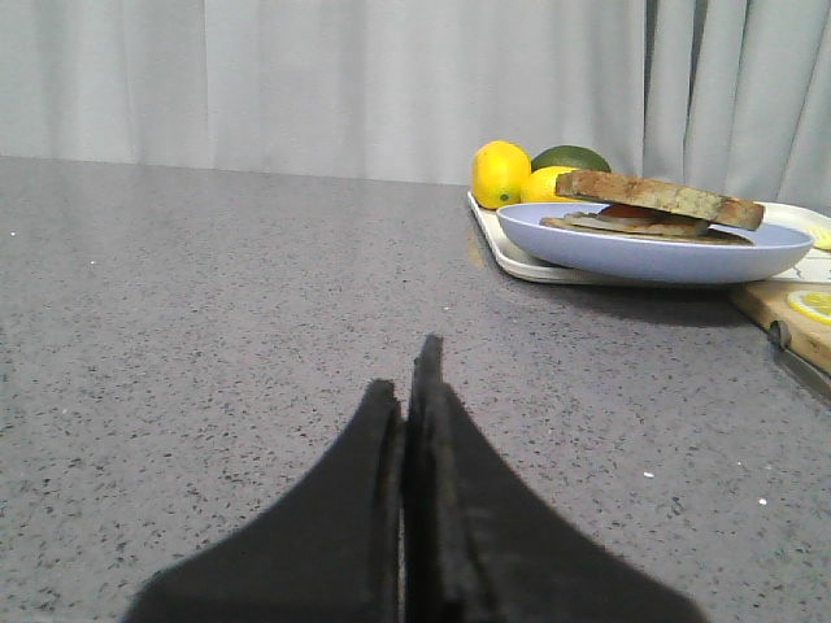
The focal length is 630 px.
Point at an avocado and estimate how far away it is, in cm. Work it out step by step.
Location: (571, 156)
Edge pixels: (535, 158), (604, 159)
Size in the image = √((604 - 535)² + (159 - 158)²) = 69 px
True size ≈ 6.8 cm
Distance from the camera = focal length · true size / size in the image = 630 · 6.8 / 69 = 62.1 cm
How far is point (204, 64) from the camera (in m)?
0.715
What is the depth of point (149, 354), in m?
0.332
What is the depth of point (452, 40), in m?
0.723
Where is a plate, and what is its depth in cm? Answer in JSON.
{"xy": [649, 253], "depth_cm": 38.9}
